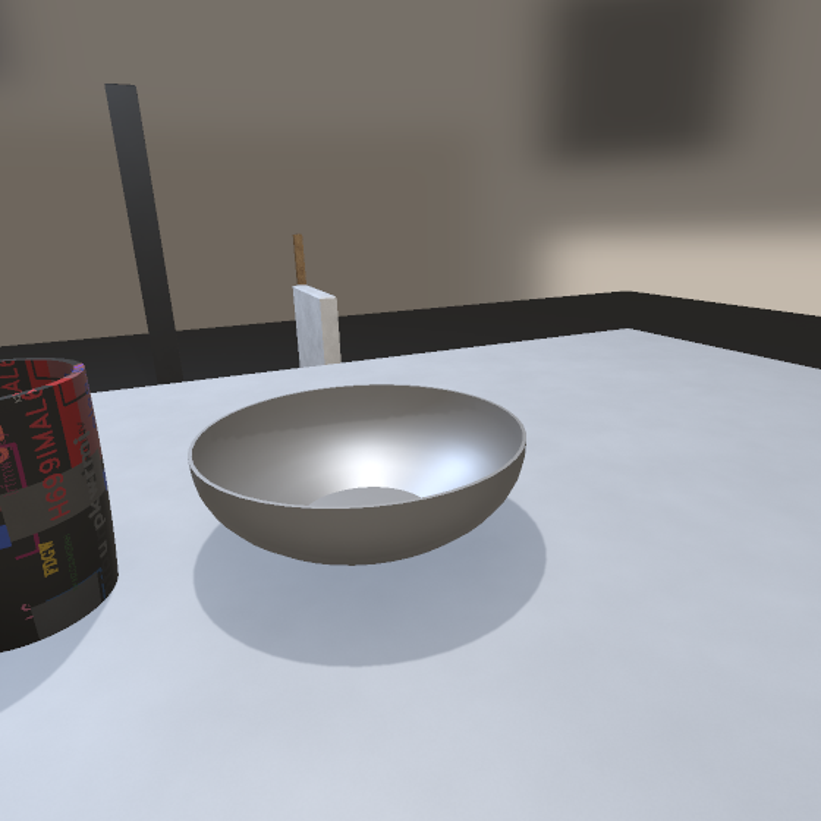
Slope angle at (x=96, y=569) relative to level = 86°
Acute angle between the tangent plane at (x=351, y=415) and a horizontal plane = 66°
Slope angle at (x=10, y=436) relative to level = 90°
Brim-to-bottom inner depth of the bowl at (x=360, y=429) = 0.05 metres
